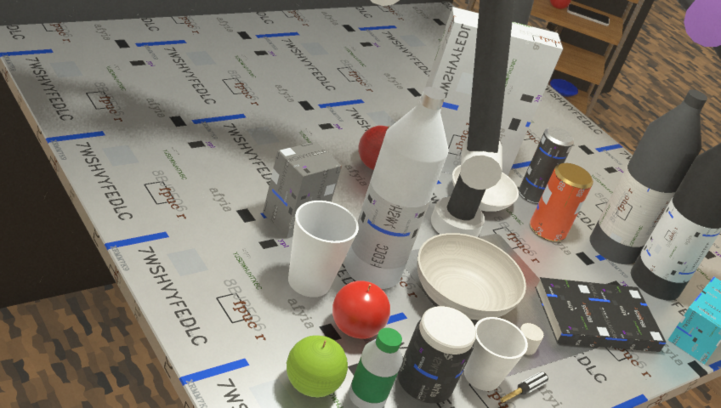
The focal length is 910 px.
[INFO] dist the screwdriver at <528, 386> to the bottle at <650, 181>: 0.42 metres
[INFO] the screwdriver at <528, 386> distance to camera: 1.22 metres
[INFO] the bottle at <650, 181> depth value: 1.43 metres
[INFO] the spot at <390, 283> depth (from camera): 1.33 metres
